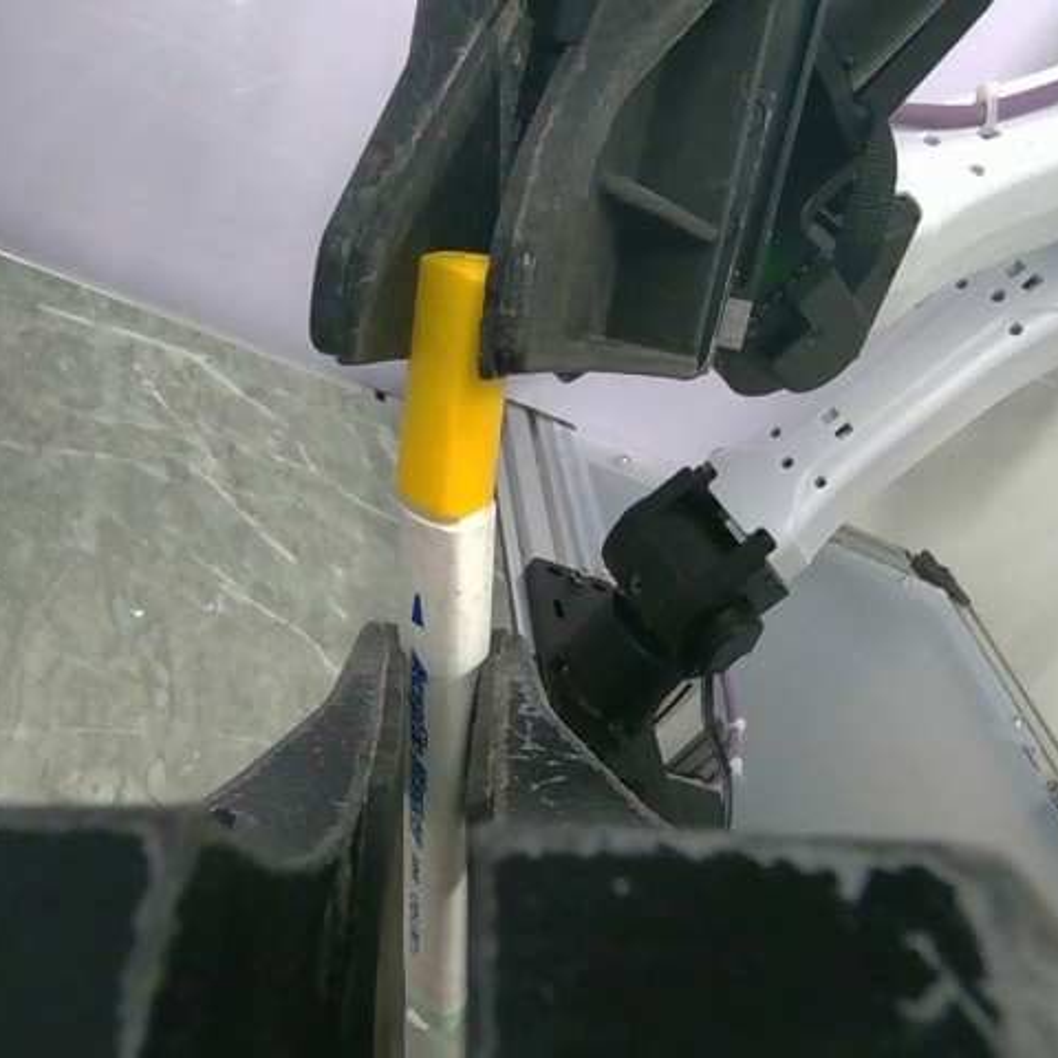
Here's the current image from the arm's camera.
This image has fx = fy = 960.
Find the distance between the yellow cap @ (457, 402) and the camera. around 0.110m
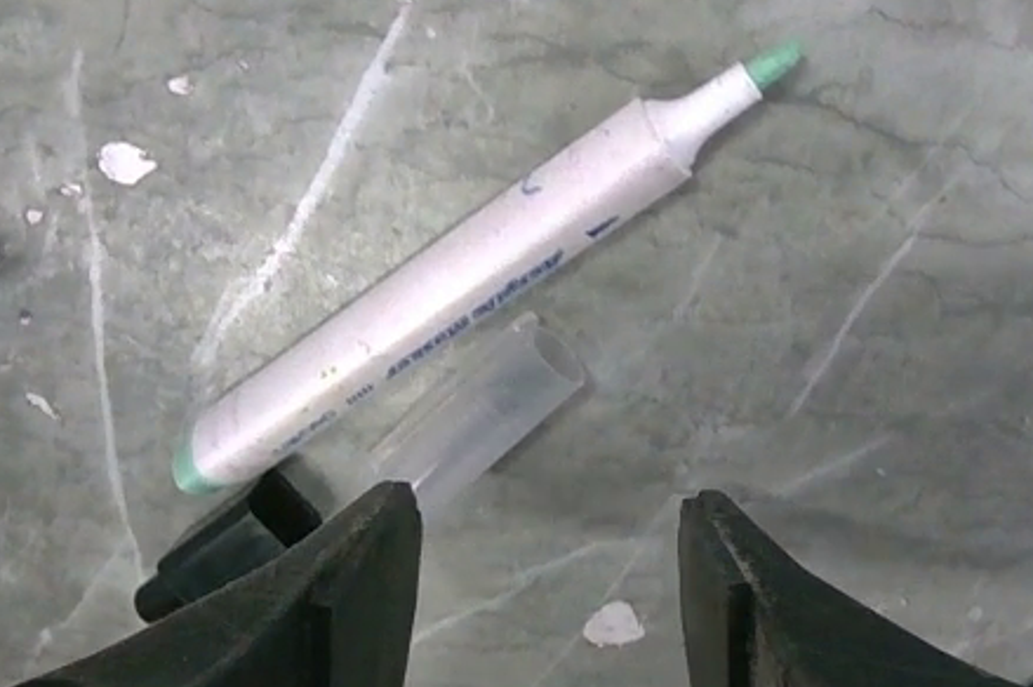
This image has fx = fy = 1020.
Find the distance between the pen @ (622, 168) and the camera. around 0.138m
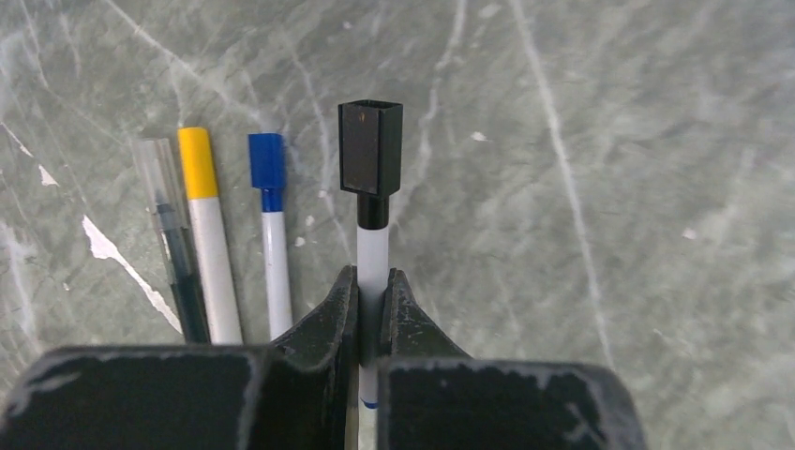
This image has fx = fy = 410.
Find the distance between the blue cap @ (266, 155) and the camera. around 0.169m
